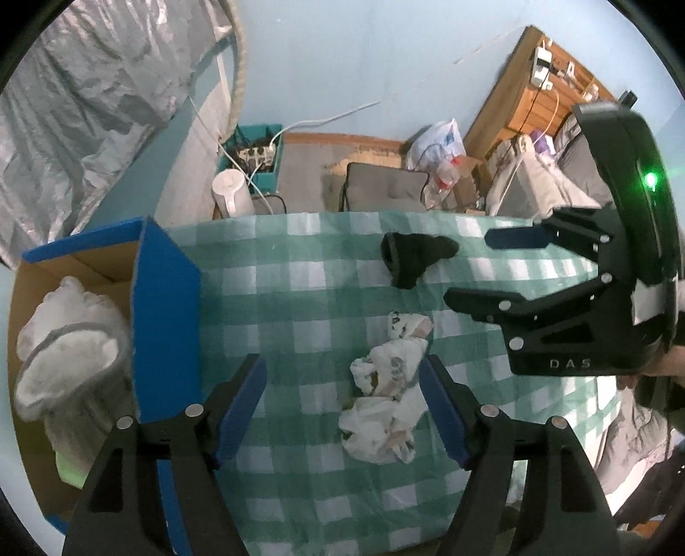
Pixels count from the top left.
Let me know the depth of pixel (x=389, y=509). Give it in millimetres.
190mm
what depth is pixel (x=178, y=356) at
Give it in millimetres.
174mm
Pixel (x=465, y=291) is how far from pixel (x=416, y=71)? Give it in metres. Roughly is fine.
1.14m
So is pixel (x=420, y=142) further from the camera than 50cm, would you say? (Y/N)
Y
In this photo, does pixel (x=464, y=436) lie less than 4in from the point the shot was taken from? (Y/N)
Y
